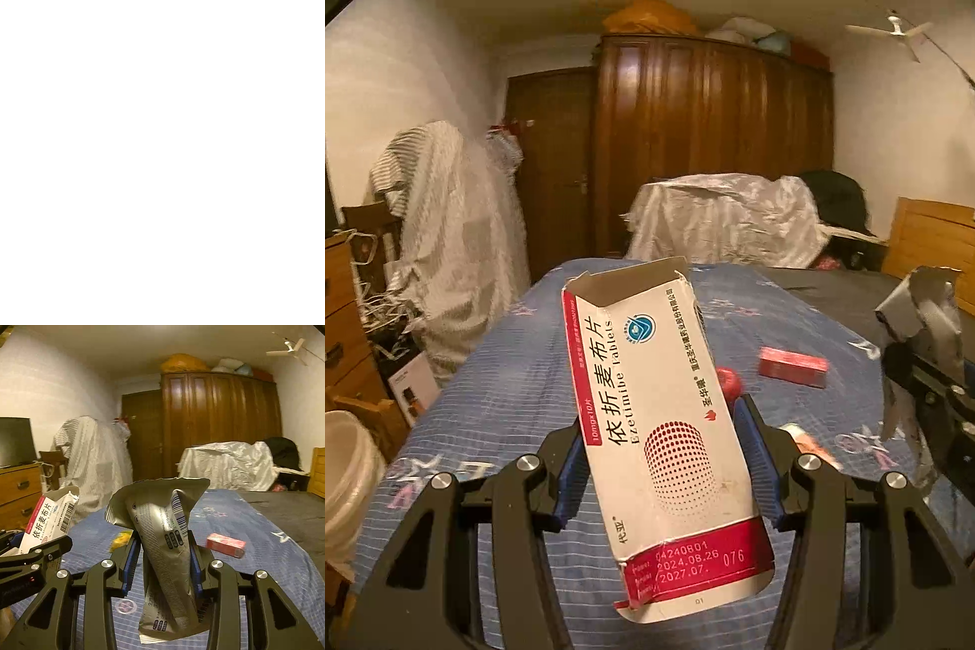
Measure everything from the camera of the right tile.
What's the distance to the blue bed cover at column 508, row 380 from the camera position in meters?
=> 0.47
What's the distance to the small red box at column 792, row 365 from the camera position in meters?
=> 0.50
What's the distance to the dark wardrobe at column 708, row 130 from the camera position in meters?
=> 1.86
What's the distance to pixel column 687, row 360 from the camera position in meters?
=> 0.11
